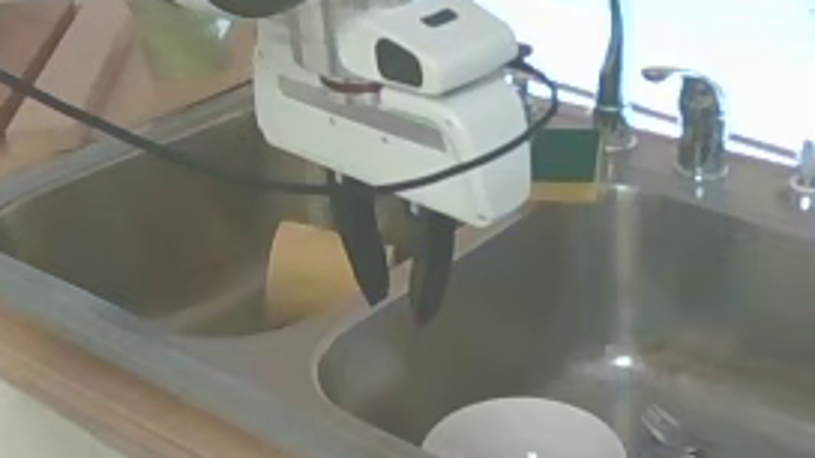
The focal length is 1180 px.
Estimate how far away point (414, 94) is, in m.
0.61
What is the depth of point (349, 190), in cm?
71.7
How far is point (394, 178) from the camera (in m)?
0.67
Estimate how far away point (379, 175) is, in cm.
67.7
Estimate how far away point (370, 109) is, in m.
0.67
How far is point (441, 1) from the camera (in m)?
0.64
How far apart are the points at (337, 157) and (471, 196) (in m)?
0.12
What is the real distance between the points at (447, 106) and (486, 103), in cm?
2.3
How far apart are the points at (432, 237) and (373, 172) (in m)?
0.05
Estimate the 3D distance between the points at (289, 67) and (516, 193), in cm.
16.5
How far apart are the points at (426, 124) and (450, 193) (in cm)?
3.9
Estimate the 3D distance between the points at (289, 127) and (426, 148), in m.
0.13
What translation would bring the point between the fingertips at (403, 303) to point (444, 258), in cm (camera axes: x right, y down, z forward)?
3.1, -3.2, -4.2
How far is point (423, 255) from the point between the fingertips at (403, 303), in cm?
6.7
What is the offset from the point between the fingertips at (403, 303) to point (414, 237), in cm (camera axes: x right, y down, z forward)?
1.5, -4.5, -5.5
